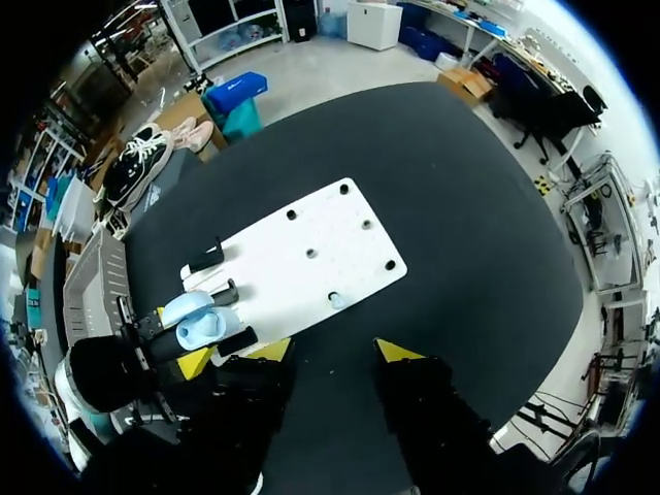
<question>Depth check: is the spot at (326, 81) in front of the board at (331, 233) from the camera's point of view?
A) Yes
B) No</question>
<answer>B</answer>
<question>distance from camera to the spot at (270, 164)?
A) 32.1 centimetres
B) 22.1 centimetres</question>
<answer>A</answer>
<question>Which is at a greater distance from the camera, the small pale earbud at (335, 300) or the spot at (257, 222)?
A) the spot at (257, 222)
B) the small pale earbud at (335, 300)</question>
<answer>A</answer>
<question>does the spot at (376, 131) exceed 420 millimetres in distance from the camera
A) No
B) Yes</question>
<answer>A</answer>
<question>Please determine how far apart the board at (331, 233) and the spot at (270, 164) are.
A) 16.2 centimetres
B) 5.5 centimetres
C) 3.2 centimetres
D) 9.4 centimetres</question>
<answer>A</answer>
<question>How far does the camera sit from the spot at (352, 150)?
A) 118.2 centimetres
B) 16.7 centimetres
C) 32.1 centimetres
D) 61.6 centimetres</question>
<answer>C</answer>
